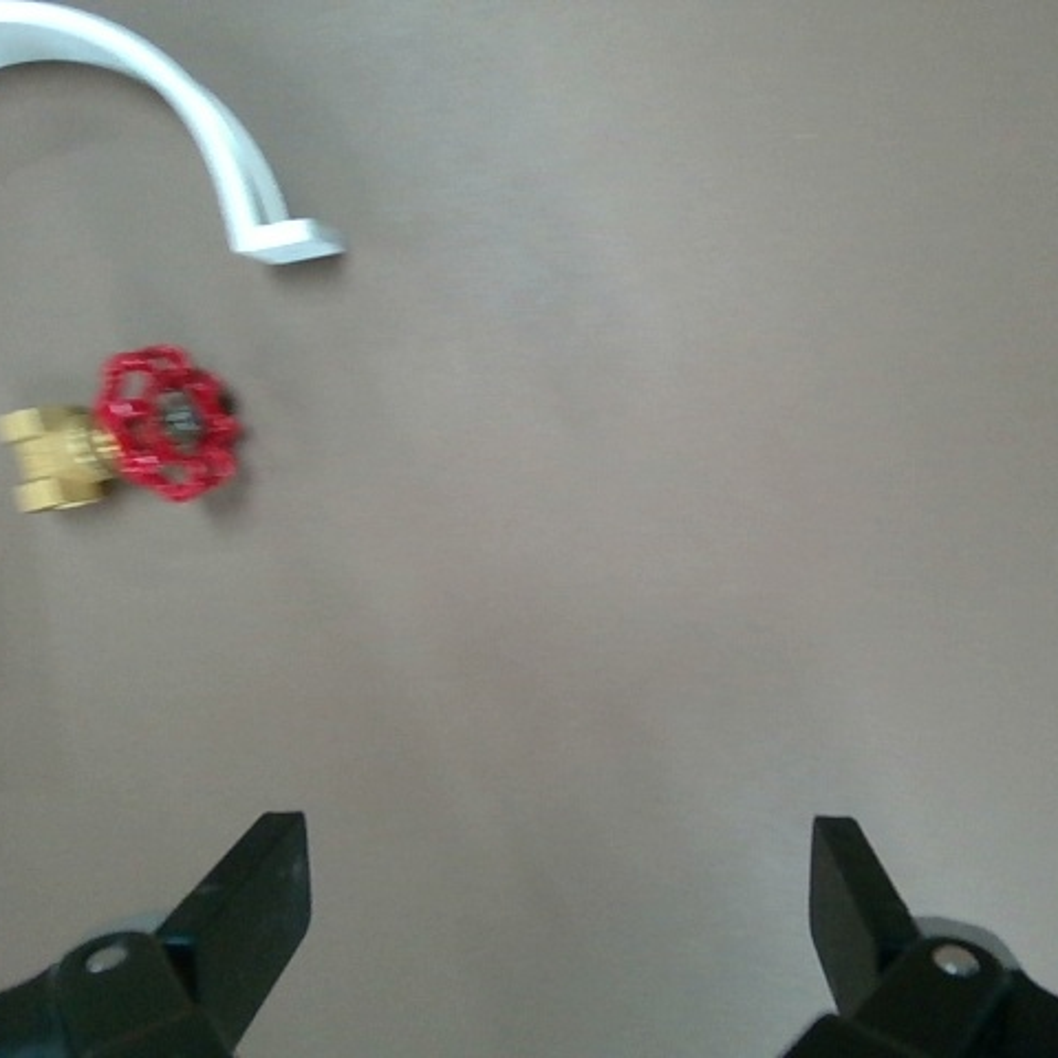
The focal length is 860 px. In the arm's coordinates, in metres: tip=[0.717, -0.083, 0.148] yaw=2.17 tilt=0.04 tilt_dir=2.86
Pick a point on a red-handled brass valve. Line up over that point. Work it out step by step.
Red-handled brass valve: at (157, 428)
Where the gripper would land: (574, 681)
Gap right in the image ≈ -0.130 m
Gap up in the image ≈ 0.092 m
Image right, in the arm's axes = (cos(yaw), sin(yaw)) = (cos(2.17), sin(2.17)) = (-0.564, 0.826)
Image up, in the arm's axes = (-sin(yaw), cos(yaw)) = (-0.826, -0.564)
Move = gap right × image right + gap up × image up = -0.130 × (-0.564, 0.826) + 0.092 × (-0.826, -0.564) = (-0.003, -0.159) m
New position = tip + move = (0.717, -0.083) + (-0.003, -0.159) = (0.714, -0.242) m
Length of the move = √((-0.003)² + (-0.159)²) = 0.159 m
Lined up to begin with (within 0.02 m)? 0.159 ≥ 0.02, so no
